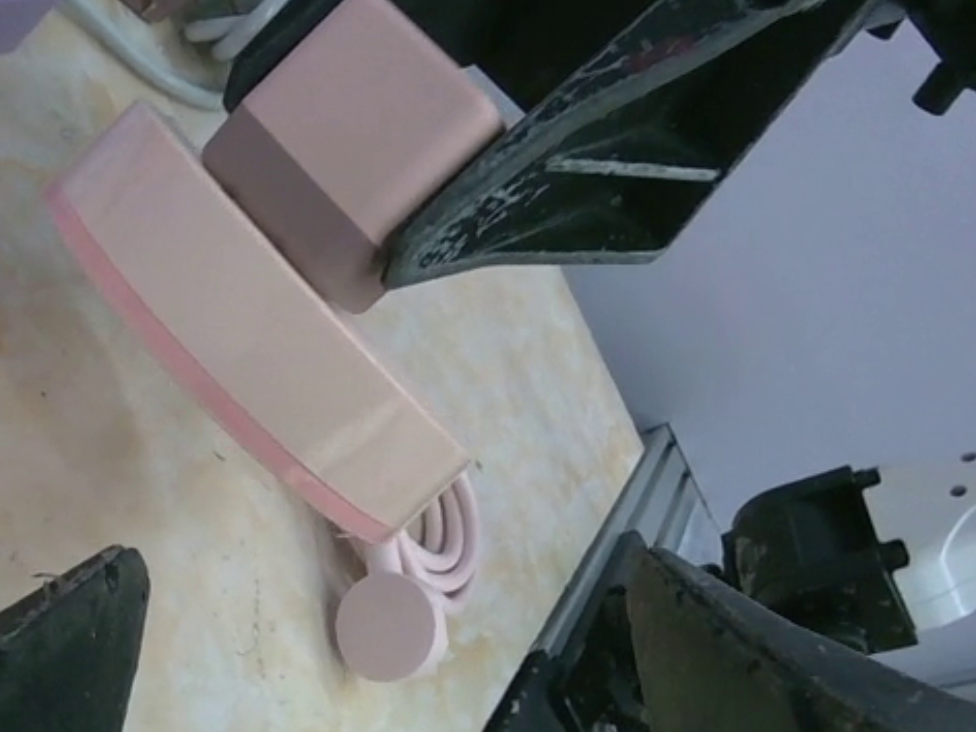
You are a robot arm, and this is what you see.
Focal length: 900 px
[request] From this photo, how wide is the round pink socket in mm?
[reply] Around 38 mm.
